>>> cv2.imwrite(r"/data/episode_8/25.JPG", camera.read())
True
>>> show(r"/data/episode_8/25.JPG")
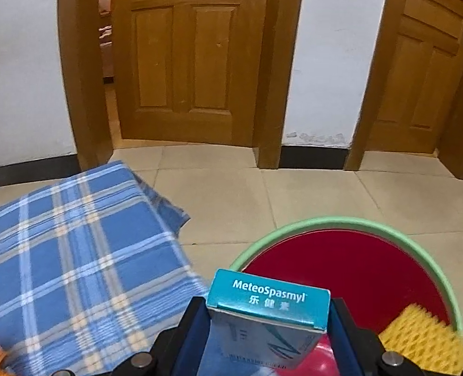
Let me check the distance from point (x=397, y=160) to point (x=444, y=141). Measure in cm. About 46.1 centimeters apart.
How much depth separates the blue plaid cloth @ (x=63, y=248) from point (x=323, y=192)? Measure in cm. Roughly 102.4 centimeters.
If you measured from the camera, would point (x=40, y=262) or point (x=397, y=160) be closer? Should be point (x=40, y=262).
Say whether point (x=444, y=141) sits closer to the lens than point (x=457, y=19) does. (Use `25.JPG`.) No
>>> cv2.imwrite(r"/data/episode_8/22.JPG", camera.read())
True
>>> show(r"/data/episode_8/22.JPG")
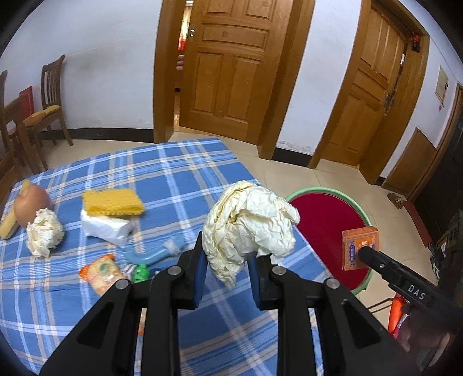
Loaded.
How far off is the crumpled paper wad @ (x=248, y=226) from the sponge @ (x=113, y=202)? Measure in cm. The distance is about 18.5 centimeters.
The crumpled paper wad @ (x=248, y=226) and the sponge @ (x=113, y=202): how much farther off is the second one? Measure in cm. The gap is 10.2 centimeters.
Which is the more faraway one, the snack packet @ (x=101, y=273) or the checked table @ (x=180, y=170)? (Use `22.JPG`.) That's the checked table.
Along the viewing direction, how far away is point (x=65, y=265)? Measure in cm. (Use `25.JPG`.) I'd estimate 22.6 centimeters.
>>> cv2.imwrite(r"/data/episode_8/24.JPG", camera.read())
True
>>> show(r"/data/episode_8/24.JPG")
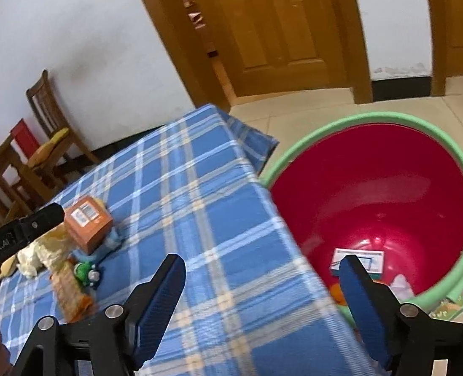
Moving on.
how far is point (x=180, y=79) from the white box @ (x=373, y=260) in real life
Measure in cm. Around 132.5 centimeters.
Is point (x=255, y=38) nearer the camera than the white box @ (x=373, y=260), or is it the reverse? Going with the white box @ (x=373, y=260).
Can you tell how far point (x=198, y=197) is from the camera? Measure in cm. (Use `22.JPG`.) Point (x=198, y=197) sits about 26.8 centimeters away.
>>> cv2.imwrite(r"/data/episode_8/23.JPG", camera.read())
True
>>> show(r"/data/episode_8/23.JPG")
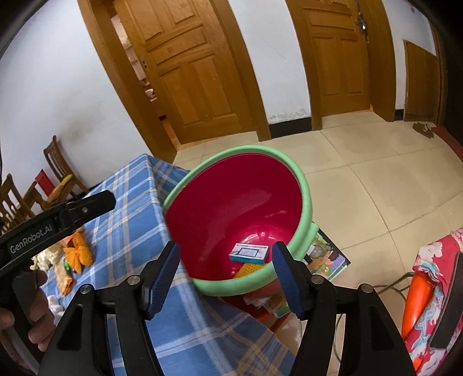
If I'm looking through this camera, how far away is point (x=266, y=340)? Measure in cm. Point (x=266, y=340) sits about 17.3 centimeters away.
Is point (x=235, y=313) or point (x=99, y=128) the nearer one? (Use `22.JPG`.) Closer: point (x=235, y=313)
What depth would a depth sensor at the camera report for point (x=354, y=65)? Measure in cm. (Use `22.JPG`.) Depth: 80.5 centimeters.
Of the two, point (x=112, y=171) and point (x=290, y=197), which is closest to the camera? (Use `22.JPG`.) That's point (x=112, y=171).
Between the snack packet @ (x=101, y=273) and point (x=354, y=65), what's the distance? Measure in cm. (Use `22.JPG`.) Around 160.9 centimeters, point to point.
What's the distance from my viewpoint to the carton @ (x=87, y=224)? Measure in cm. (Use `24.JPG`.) It's roughly 25.0 centimeters from the lens.
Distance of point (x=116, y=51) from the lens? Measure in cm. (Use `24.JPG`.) Point (x=116, y=51) sits about 127.2 centimeters away.
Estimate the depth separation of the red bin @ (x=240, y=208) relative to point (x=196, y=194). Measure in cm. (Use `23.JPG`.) Roughly 6.2 centimeters.
